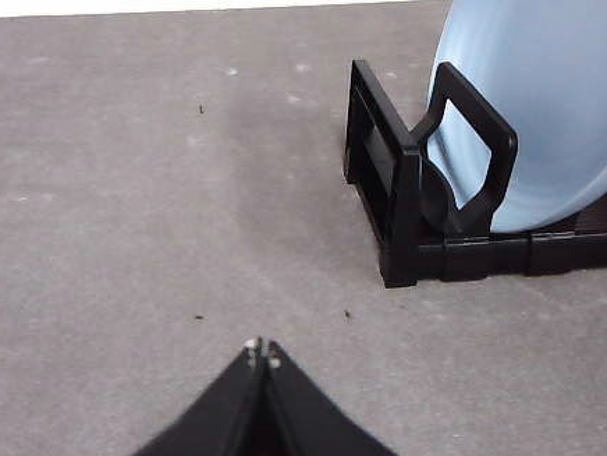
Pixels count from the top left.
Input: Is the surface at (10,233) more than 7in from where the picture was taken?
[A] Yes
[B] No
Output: A
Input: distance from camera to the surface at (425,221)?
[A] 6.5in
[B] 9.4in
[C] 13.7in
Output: C
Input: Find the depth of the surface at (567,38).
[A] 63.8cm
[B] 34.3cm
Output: B
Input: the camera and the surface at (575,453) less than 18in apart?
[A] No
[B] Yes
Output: B
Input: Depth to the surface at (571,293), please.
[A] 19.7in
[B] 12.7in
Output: B
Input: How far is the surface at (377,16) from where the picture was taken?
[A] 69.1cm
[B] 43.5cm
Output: A
